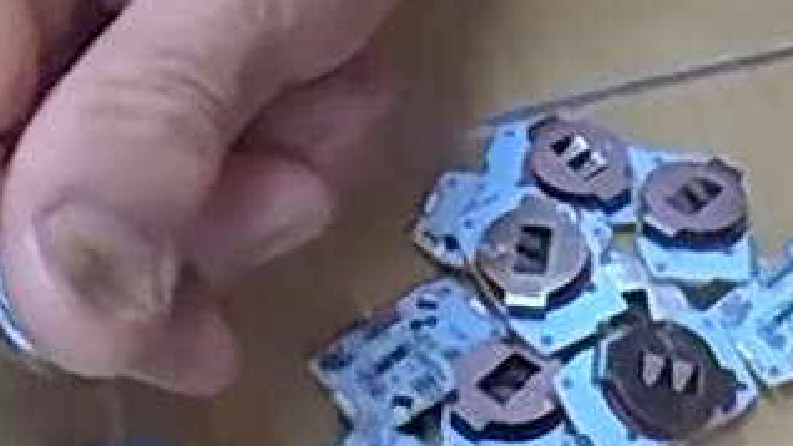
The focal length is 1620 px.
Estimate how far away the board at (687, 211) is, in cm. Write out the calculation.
Endpoints: (693, 154), (693, 285)
Physical span ~ 2.1 cm
Span in pixels = 285 - 154 = 131 px
Depth = focal length * physical span / span in pixels = 1620 * 2.1 / 131 = 26.0 cm
